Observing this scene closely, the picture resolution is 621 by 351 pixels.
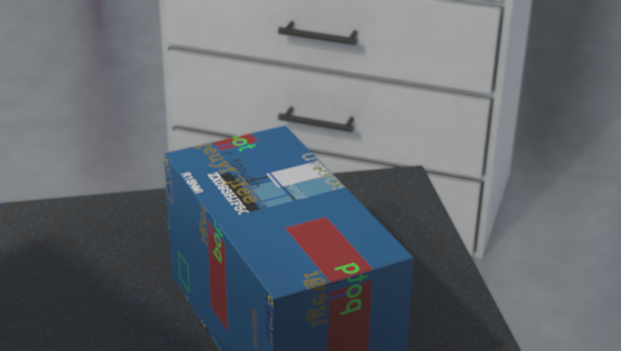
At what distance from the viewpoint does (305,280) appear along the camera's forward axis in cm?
46.6

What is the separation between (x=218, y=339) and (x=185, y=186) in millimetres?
77

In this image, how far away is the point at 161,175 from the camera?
193.4cm

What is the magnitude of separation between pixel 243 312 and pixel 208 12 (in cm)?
120.5

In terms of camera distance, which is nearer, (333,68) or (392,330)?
(392,330)

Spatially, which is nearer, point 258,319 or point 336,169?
point 258,319

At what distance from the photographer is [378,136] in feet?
5.485

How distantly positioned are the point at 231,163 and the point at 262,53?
3.712 ft

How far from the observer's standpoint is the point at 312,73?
1656 mm

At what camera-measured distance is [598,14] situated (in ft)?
8.373

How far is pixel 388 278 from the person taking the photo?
18.93 inches

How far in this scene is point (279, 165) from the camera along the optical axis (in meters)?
0.544

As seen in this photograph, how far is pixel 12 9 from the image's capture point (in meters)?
2.527

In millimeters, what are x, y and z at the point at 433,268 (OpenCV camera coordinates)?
(67, 50, 604)

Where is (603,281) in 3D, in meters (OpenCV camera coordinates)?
(0.446, 0.162, 1.695)

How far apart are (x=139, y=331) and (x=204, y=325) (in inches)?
1.28

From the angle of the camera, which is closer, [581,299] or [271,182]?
[271,182]
